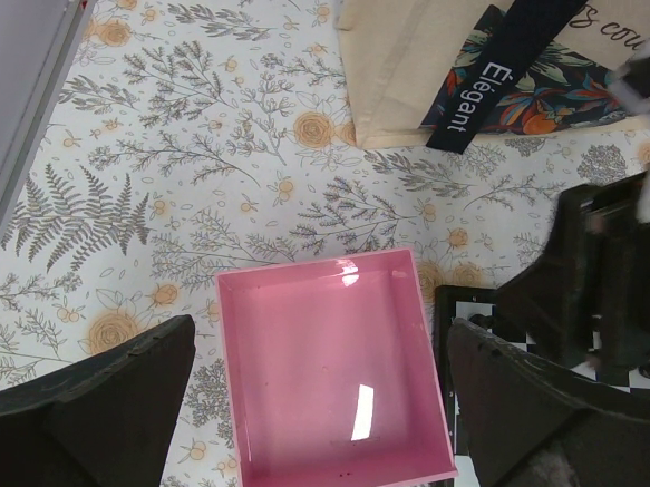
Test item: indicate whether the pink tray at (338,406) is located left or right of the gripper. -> Right
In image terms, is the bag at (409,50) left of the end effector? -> No
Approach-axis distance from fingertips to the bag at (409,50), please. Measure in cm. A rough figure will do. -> ~26cm
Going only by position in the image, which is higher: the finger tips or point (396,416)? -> The finger tips
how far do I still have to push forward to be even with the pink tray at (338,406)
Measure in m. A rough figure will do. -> ~0.07m
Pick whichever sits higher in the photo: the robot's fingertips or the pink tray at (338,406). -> The robot's fingertips
